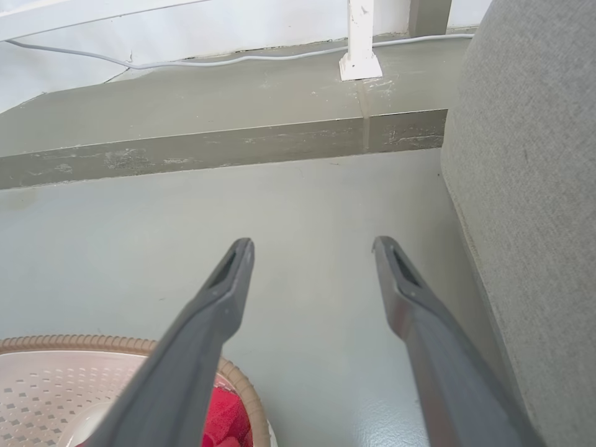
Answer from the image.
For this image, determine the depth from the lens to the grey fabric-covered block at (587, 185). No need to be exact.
0.14 metres
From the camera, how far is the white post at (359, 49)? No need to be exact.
0.51 metres
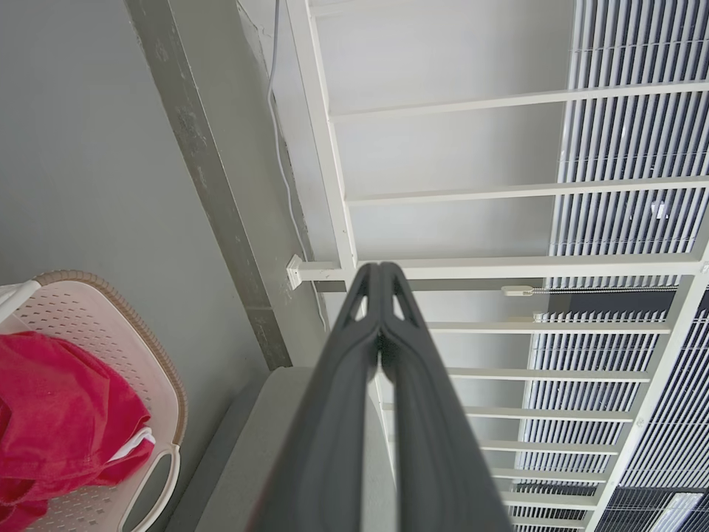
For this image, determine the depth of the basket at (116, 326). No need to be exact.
0.41 metres
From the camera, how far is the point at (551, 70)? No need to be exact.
0.80 metres
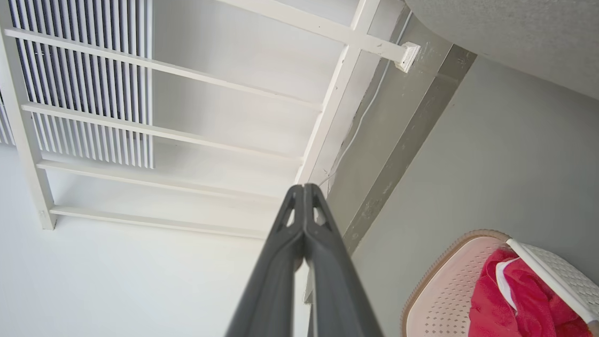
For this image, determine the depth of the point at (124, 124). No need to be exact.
0.75 metres
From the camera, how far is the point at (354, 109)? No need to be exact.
1.03 metres
